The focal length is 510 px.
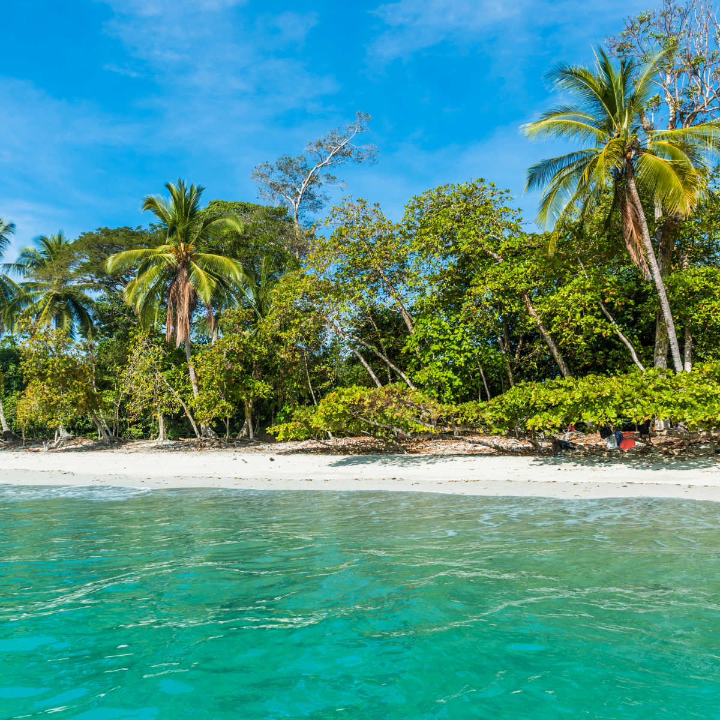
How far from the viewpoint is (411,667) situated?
3.07 m

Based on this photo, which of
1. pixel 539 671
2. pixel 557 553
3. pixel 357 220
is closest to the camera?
pixel 539 671

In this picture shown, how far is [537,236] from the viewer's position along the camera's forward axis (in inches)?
593

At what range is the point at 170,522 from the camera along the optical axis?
23.9 ft

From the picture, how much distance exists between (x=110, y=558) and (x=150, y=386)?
17.3 metres

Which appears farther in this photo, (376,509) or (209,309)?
(209,309)

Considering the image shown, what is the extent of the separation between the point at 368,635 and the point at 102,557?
3.41 meters

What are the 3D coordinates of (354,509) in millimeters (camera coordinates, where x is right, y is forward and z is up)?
(-82, 8180, -2417)

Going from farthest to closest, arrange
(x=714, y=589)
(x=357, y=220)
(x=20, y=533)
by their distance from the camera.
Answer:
(x=357, y=220), (x=20, y=533), (x=714, y=589)

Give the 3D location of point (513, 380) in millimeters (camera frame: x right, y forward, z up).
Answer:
(5269, 17344, -688)

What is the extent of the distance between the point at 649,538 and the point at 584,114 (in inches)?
464

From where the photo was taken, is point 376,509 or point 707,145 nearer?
point 376,509

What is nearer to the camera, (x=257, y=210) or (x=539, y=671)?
(x=539, y=671)

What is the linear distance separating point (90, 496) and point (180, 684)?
341 inches

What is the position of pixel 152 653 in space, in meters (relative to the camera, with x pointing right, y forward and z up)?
(-1.33, 3.26, -1.89)

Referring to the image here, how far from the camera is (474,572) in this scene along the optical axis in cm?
474

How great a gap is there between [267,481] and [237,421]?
54.1 feet

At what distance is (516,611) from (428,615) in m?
0.67

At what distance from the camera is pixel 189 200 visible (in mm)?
22078

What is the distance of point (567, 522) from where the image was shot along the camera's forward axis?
678 centimetres

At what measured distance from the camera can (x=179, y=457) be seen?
55.3 ft

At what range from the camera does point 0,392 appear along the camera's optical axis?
92.8ft

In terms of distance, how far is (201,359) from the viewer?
20.0 meters
